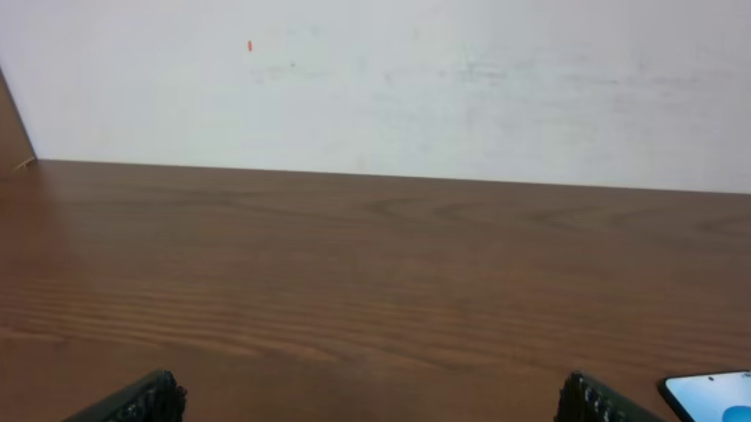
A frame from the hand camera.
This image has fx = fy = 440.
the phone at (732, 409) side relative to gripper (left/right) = Right
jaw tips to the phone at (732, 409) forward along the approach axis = 13.4 centimeters
